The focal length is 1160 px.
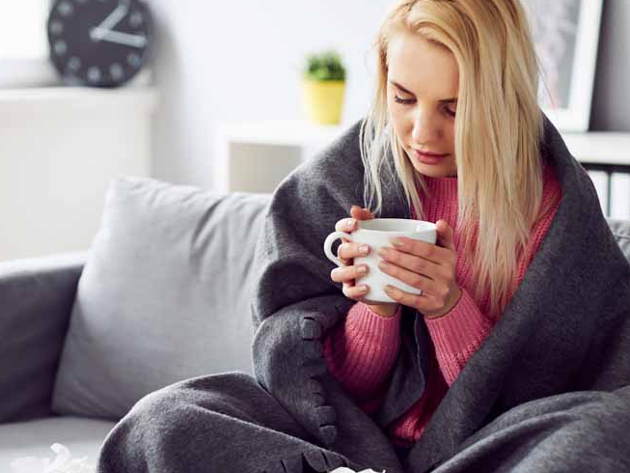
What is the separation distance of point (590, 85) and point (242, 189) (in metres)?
1.06

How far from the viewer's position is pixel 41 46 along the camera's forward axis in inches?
146

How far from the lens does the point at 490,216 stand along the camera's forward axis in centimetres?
140

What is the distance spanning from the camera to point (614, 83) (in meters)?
2.95

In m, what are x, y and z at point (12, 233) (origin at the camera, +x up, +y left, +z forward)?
(0.01, 0.92, 3.53)

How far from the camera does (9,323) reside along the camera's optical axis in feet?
6.25

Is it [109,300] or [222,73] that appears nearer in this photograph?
[109,300]

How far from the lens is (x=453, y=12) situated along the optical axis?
1.37m

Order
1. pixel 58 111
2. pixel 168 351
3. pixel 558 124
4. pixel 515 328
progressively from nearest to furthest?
pixel 515 328 → pixel 168 351 → pixel 558 124 → pixel 58 111

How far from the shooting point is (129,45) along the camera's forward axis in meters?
3.70

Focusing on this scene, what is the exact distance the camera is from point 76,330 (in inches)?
76.5

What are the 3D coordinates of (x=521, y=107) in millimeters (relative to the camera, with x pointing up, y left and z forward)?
(157, -251, 1412)

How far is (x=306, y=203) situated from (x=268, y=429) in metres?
0.36

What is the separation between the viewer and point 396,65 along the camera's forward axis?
1413 mm

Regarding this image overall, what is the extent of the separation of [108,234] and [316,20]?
5.50 ft

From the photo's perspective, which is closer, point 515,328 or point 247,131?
point 515,328

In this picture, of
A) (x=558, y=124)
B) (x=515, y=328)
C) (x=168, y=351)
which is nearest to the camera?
(x=515, y=328)

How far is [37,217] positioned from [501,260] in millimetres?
2444

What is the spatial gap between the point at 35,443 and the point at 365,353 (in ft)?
1.90

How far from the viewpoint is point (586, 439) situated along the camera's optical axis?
1.18 m

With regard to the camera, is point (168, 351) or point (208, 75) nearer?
point (168, 351)

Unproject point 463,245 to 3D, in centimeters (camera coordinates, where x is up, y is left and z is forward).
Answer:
(-1, -19, 145)

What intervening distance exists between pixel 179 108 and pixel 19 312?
6.50 ft
